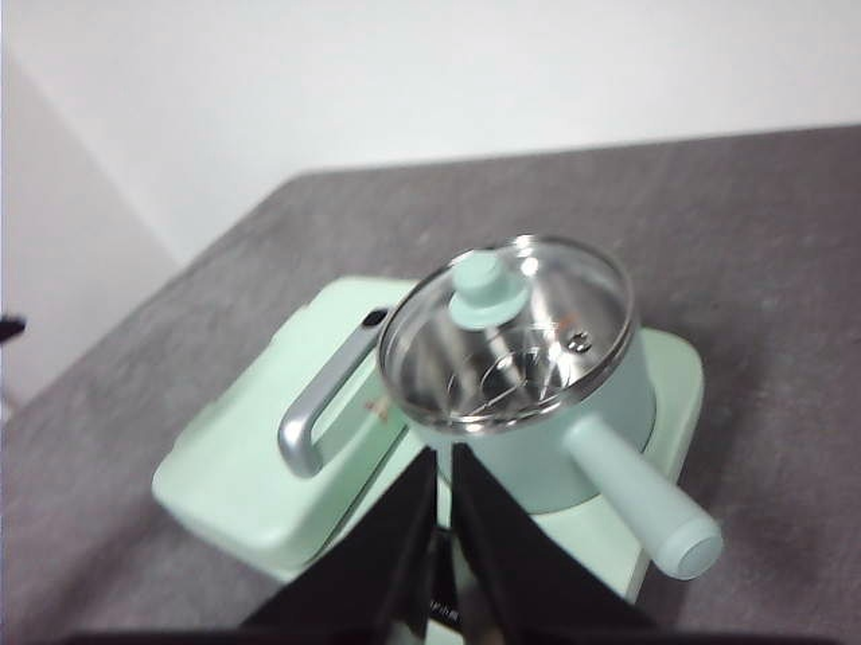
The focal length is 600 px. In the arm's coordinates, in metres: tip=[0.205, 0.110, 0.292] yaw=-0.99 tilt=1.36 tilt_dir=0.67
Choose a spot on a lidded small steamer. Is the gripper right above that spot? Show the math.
Lidded small steamer: pixel (519, 371)
Going straight down, the gripper lands: below the image
Error right in the image ≈ -0.006 m
Error up in the image ≈ 0.191 m
Image right, in the arm's axes = (cos(yaw), sin(yaw)) = (cos(-0.99), sin(-0.99)) = (0.549, -0.836)
Image up, in the arm's axes = (-sin(yaw), cos(yaw)) = (0.836, 0.549)
Move = error right · image right + error up · image up = -0.006 · (0.549, -0.836) + 0.191 · (0.836, 0.549) = (0.156, 0.110) m
New position = tip + move = (0.205, 0.110) + (0.156, 0.110) = (0.361, 0.220) m
Distance to move = √(0.156² + 0.110²) = 0.191 m
Lined up (within 0.02 m)? 0.191 ≥ 0.02, so no
